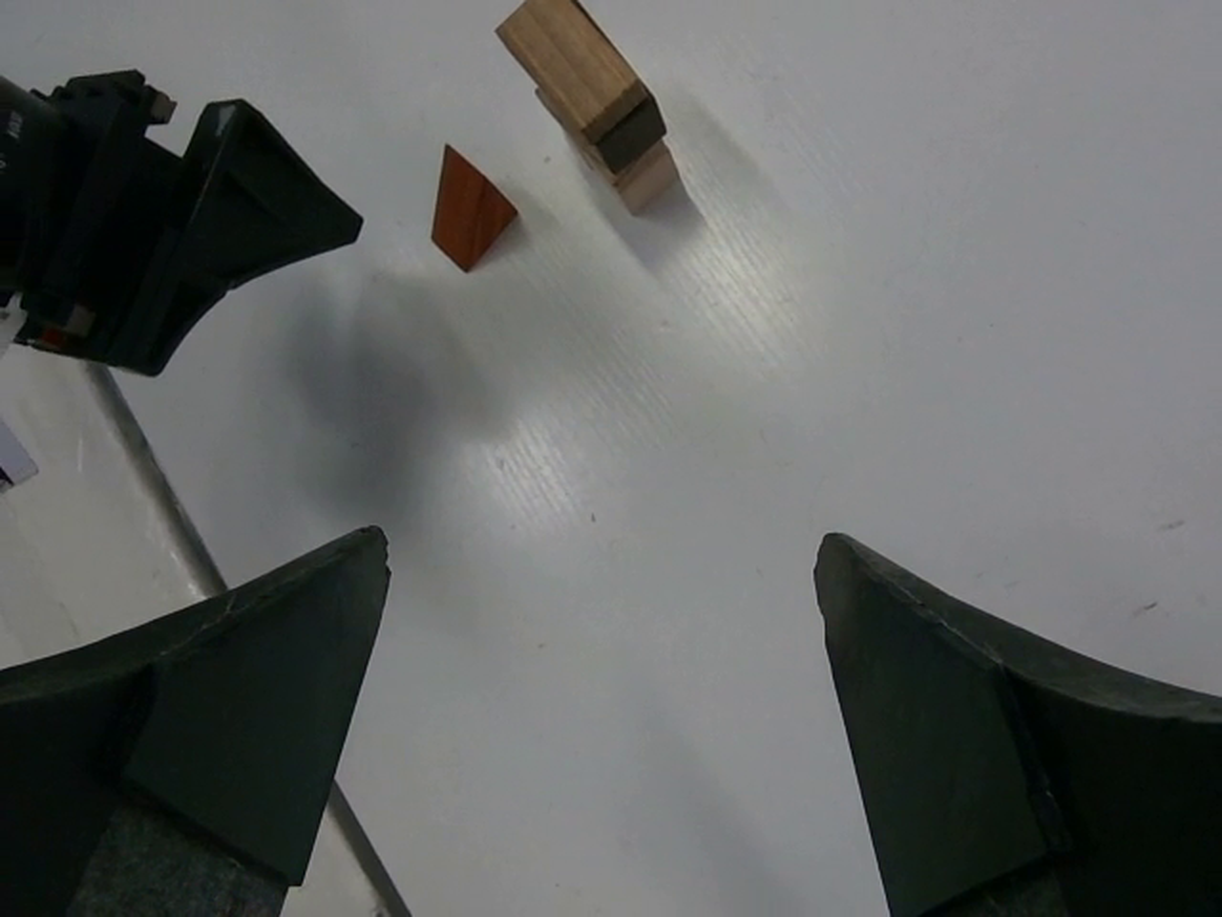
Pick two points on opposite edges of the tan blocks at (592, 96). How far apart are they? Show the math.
Actual size ≈ 3.4 cm
Edge pixels: (560, 122), (630, 66)
Size in the image = √((630 - 560)² + (122 - 66)²) = 90 px
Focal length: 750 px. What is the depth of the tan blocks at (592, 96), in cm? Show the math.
Depth = focal length × actual size / size in the image = 750 × 3.4 / 90 = 28.3 cm
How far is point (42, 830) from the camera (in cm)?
6.4
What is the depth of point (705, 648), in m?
0.353
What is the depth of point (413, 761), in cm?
38.4
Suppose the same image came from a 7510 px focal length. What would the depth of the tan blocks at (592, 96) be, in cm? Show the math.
Depth = focal length × actual size / size in the image = 7510 × 3.4 / 90 = 283.7 cm
